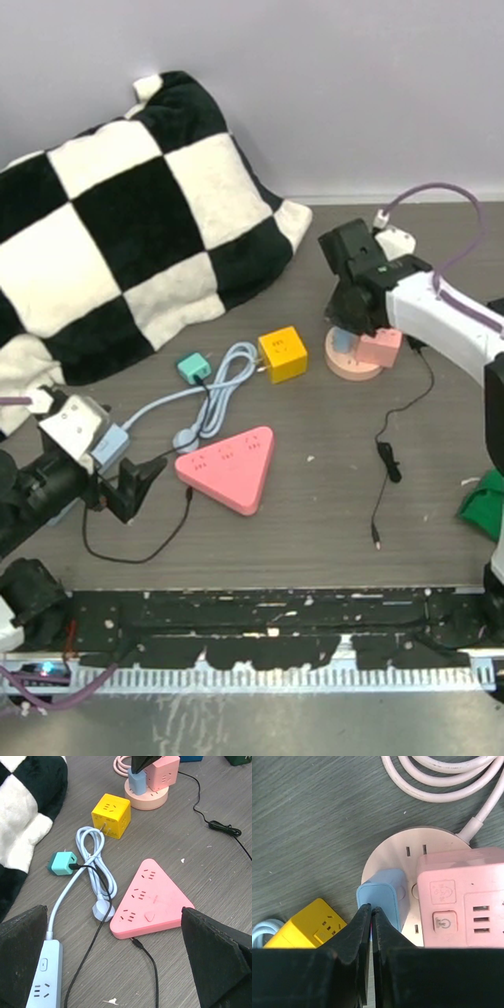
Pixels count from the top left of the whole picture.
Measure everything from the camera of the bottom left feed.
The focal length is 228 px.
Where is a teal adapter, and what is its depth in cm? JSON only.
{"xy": [63, 862], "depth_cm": 41.9}
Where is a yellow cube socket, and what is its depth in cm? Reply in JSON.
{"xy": [111, 815], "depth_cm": 43.3}
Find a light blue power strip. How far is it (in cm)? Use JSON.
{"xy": [46, 976], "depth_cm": 33.3}
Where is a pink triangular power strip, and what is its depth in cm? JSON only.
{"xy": [151, 897], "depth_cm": 37.0}
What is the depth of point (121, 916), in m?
0.365
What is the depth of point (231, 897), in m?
0.400
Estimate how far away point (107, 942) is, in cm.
37.8
